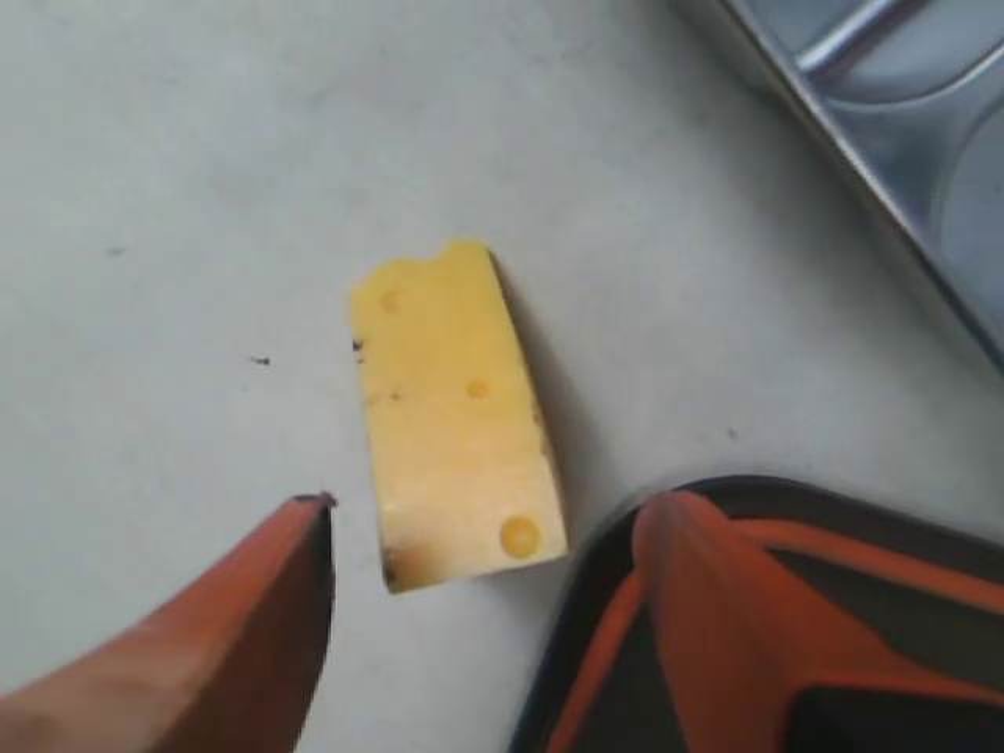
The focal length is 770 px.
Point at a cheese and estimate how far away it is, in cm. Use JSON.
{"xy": [465, 477], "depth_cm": 14.5}
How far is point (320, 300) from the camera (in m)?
0.171
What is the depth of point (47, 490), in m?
0.184
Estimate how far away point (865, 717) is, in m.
0.064
